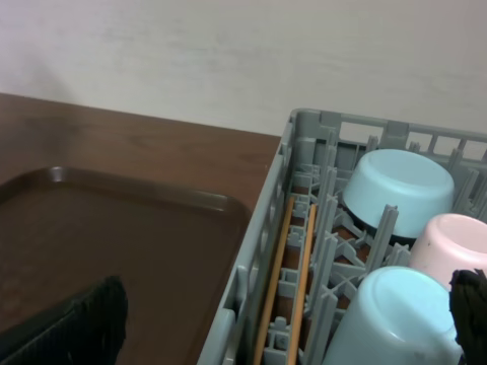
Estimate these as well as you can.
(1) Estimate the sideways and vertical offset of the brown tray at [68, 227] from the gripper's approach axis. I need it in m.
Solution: 0.229 to the left; 0.120 down
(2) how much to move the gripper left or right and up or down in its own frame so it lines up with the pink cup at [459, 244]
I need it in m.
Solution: 0.120 to the right; 0.061 down
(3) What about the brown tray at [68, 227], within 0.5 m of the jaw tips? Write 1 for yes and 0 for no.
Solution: 1
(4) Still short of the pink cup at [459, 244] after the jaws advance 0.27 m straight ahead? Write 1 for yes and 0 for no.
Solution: 0
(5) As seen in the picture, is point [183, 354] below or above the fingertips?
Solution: below
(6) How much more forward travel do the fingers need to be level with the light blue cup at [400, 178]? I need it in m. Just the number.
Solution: 0.224
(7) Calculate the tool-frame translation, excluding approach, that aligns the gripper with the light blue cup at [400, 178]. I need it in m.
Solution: 0.116 to the right; 0.061 down
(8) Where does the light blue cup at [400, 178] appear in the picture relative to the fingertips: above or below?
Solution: above
